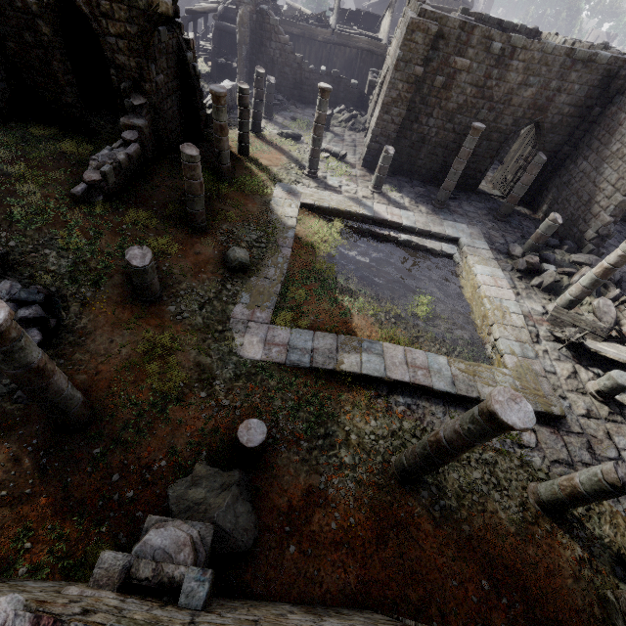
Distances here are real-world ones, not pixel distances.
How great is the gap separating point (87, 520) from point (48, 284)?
213 inches

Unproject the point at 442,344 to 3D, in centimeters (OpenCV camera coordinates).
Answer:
(432, 106, 1042)

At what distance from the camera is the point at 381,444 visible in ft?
24.6

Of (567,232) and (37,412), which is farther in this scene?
(567,232)

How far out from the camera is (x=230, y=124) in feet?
60.3

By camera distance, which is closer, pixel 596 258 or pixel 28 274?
pixel 28 274

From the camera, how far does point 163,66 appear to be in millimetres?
11578

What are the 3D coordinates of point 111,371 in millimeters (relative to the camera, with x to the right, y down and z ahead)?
(-4510, 1299, 6988)

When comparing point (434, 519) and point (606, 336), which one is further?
point (606, 336)

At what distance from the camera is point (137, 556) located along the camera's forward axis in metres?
4.01

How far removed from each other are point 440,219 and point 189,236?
11.4 meters

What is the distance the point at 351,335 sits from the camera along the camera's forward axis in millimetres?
9773

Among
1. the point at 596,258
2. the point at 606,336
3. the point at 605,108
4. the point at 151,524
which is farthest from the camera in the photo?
the point at 605,108

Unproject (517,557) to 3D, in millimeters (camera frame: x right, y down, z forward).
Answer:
(4209, 5013, 6430)

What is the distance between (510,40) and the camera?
1380 cm

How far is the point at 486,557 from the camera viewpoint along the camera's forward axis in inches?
248

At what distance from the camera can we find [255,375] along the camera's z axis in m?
8.02

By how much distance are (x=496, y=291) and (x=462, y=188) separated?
9702 mm

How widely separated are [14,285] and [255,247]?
6.49 m

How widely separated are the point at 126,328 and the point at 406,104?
16162mm

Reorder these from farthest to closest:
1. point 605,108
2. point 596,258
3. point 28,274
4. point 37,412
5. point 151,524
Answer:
point 605,108, point 596,258, point 28,274, point 37,412, point 151,524

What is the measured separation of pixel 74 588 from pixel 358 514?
4.80m

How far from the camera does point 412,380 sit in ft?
27.9
